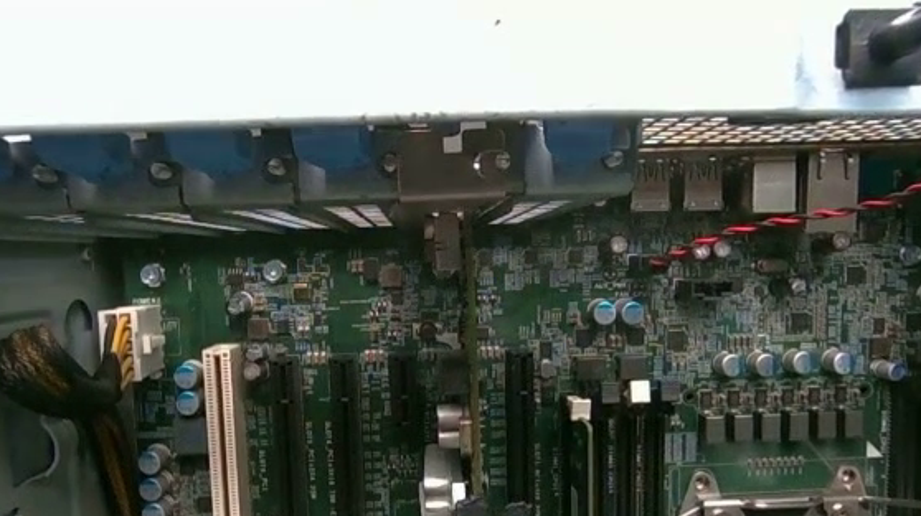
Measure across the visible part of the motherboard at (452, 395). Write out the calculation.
Real span: about 27.5 cm
Endpoints: (136, 390), (890, 404)
Span in pixels = sqrt((890 - 136)^2 + (404 - 390)^2) = 754 px
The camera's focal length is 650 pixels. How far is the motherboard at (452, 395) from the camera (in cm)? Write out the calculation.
Distance from the camera = focal length * real span / span in pixels = 650 * 27.5 / 754 = 23.7 cm
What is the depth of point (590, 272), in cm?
23.0
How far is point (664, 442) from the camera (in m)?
0.233
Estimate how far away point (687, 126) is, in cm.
16.4
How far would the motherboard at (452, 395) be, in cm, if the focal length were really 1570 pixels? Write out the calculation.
Distance from the camera = focal length * real span / span in pixels = 1570 * 27.5 / 754 = 57.3 cm
